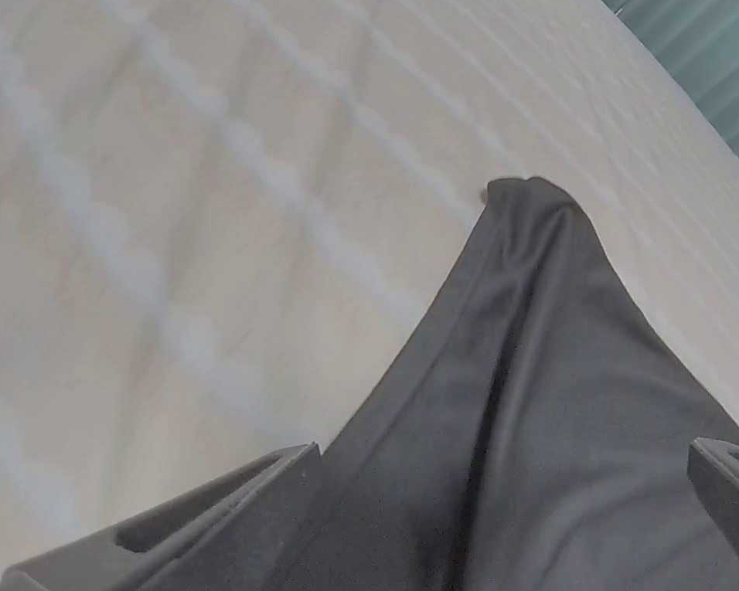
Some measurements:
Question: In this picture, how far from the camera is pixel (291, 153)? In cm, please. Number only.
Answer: 19.9

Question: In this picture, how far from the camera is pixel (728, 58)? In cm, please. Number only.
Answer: 77.6

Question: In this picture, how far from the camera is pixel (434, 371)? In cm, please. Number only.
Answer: 17.3

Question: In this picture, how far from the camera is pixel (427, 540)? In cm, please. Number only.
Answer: 14.3

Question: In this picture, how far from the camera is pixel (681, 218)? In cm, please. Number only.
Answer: 35.9

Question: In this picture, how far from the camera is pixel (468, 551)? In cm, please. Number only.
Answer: 14.5

